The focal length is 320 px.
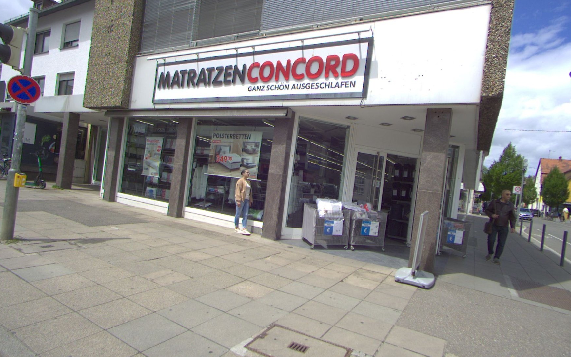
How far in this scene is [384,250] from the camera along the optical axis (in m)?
7.19

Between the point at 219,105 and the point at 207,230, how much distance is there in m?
2.94

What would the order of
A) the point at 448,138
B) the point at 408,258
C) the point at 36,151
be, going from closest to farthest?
the point at 448,138 → the point at 408,258 → the point at 36,151

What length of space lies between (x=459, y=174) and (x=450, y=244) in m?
1.85

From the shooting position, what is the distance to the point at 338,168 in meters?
23.4

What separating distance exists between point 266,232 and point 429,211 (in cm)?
349

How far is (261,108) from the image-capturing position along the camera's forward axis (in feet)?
24.7

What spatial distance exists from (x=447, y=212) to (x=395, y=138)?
2.61 meters

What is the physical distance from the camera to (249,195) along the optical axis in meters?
7.78

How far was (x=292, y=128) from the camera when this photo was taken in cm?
749

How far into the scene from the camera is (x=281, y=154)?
7358mm

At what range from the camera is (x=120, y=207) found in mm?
9634

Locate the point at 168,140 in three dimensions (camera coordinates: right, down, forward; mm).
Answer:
(-3960, -1230, 10952)

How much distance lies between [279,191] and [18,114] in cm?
1316

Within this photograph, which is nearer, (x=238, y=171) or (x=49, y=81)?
(x=238, y=171)

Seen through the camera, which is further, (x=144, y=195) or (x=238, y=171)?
(x=144, y=195)

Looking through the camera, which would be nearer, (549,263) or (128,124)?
(549,263)

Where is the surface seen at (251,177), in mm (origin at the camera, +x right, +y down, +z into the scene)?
(-847, -22, 8131)

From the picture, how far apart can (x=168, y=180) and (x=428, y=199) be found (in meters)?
8.16

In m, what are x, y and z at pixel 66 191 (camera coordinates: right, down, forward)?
(-8.19, 0.47, 11.99)

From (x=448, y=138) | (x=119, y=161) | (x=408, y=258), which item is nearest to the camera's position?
(x=448, y=138)

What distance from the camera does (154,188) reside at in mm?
11075

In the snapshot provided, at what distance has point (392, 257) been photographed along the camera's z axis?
6.81m
